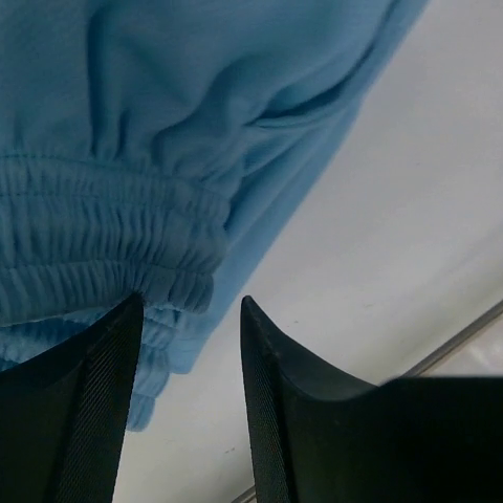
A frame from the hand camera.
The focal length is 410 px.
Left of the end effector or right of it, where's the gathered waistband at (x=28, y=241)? left
